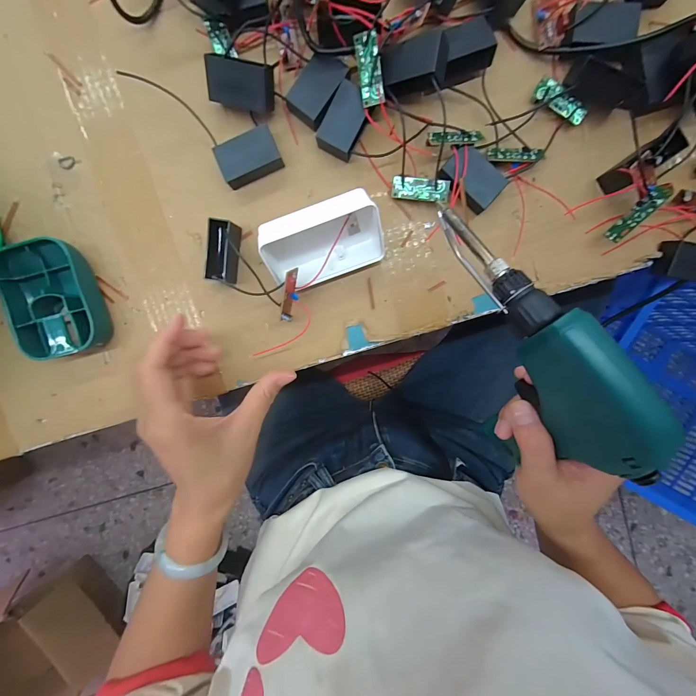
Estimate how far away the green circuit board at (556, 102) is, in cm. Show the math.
Edge pixels: (535, 86), (586, 116)
Physical size ≈ 4.6 cm
Size in pixels = √((586 − 535)² + (116 − 86)²) = 59 px
Focal length ≈ 330 px
Depth = focal length × physical size ÷ size in pixels = 330 × 4.6 ÷ 59 = 25.7 cm
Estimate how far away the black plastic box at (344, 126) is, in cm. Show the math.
Edge pixels: (357, 86), (324, 151)
Physical size ≈ 5.8 cm
Size in pixels = √((357 − 324)² + (151 − 86)²) = 73 px
Depth = focal length × physical size ÷ size in pixels = 330 × 5.8 ÷ 73 = 26.2 cm
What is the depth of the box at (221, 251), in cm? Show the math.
Edge pixels: (225, 220), (221, 282)
Physical size ≈ 5.1 cm
Size in pixels = √((225 − 221)² + (282 − 220)²) = 62 px
Depth = focal length × physical size ÷ size in pixels = 330 × 5.1 ÷ 62 = 27.1 cm
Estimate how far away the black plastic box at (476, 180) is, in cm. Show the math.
Edge pixels: (451, 157), (495, 200)
Physical size ≈ 5.0 cm
Size in pixels = √((495 − 451)² + (200 − 157)²) = 62 px
Depth = focal length × physical size ÷ size in pixels = 330 × 5.0 ÷ 62 = 26.6 cm
